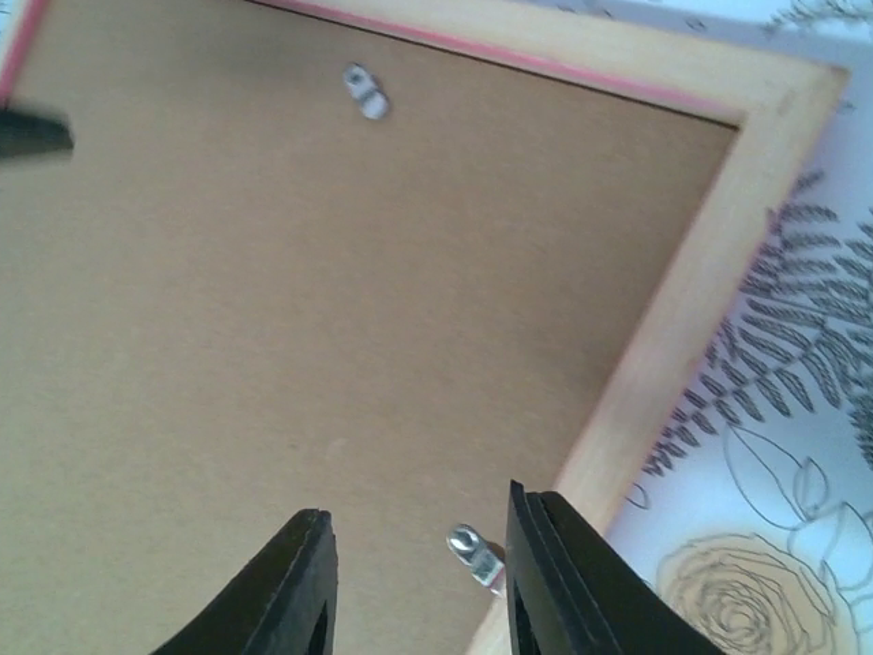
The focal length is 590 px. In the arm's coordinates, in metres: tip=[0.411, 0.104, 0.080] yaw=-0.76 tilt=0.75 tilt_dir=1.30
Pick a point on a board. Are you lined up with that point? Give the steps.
Board: at (291, 310)
Going straight down, the gripper lands at: (515, 509)
Error right in the picture ~ -0.070 m
Error up in the picture ~ 0.058 m
Picture right, in the arm's axes = (cos(yaw), sin(yaw)) = (cos(-0.76), sin(-0.76)) = (0.725, -0.689)
Picture up, in the arm's axes = (-sin(yaw), cos(yaw)) = (0.689, 0.725)
Move = error right * picture right + error up * picture up = -0.070 * (0.725, -0.689) + 0.058 * (0.689, 0.725) = (-0.011, 0.090) m
Goal = tip + move = (0.411, 0.104) + (-0.011, 0.090) = (0.400, 0.194) m
Distance to move = sqrt((-0.011)**2 + 0.090**2) = 0.091 m
Lined up (within 0.02 m)? 0.091 >= 0.02, so no
